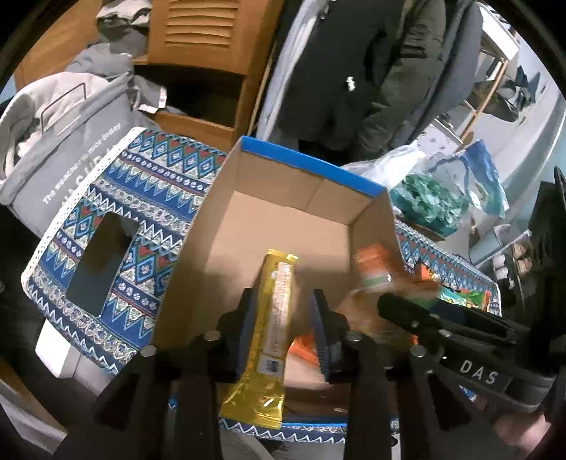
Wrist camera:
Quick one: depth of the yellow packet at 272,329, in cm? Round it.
Approximately 17cm

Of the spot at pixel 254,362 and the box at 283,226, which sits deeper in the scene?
The box at 283,226

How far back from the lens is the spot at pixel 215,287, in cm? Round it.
Approximately 27cm

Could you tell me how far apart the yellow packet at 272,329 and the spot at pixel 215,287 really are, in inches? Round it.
Approximately 5in

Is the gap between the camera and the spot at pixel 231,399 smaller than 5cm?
No

